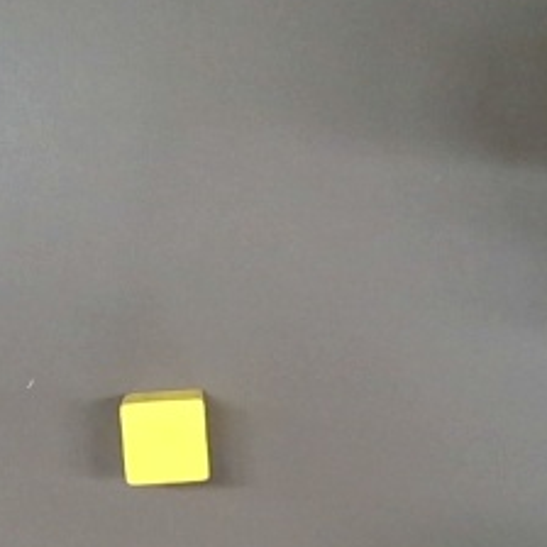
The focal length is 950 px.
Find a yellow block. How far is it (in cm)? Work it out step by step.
Position in the image: (164, 440)
Edges: (162, 392), (167, 485)
Size in pixels = sqrt((167 - 162)**2 + (485 - 392)**2) = 93 px
Physical size ~ 5.5 cm
Distance = focal length * physical size / size in pixels = 950 * 5.5 / 93 = 56.2 cm
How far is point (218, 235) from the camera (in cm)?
59.5
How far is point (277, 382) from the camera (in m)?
0.604
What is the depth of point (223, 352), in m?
0.602
